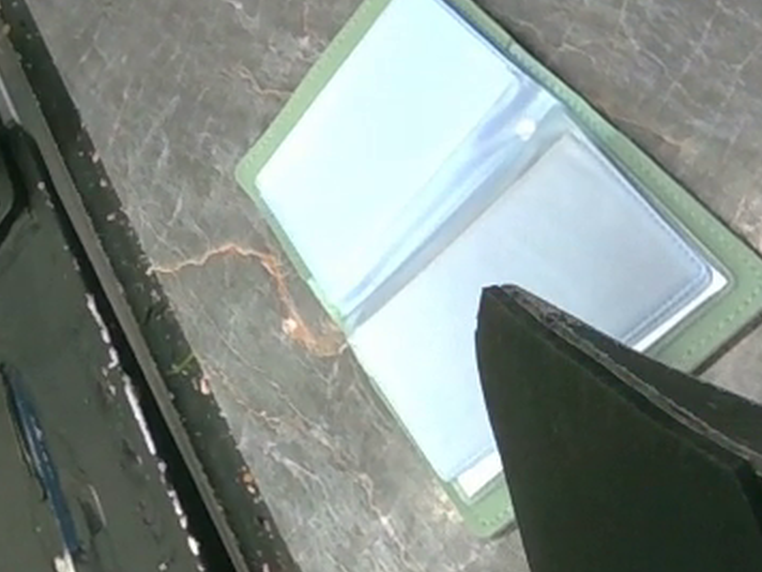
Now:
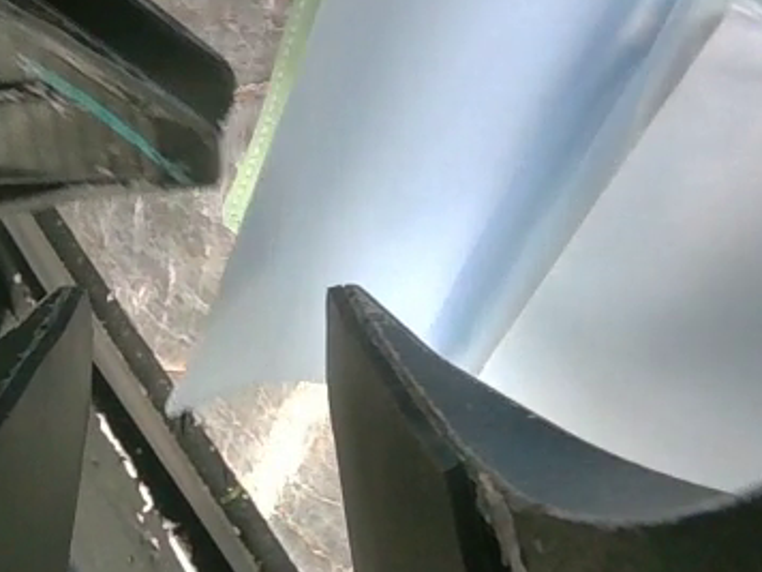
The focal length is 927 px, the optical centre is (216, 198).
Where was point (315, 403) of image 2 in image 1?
[265, 305]
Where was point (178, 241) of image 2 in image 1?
[190, 182]
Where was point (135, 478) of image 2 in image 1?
[108, 343]
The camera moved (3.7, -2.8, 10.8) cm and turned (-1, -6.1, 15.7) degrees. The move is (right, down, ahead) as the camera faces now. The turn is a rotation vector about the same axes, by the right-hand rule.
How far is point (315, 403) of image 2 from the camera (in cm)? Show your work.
Match in image 1: (265, 305)
Lens distortion: small
With the camera's turn undone = (265, 305) rotated by (1, 6.1, -15.7) degrees = (389, 259)
Disparity in y = 259 - 403 = -144 px
Pixels from centre = 259 - 198 = 61 px
Depth = (focal length · move down - pixels from centre · move ahead) / disparity = (927 · (-2.8) - 61 · 10.8) / (-144) = (-2595.6 - 658.8) / (-144) = -3254.4 / (-144) = 22.6 cm
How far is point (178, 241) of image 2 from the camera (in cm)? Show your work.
Match in image 1: (190, 182)
Lens distortion: small
With the camera's turn undone = (190, 182) rotated by (1, 6.1, -15.7) degrees = (282, 160)
Disparity in x = 282 - 178 = 104 px
Pixels from centre = 282 - 216 = 66 px
Depth = (focal length · move right - pixels from centre · move ahead) / disparity = (927 · 3.7 - 66 · 10.8) / 104 = (3429.9 - 712.8) / 104 = 2717.1 / 104 = 26.1 cm
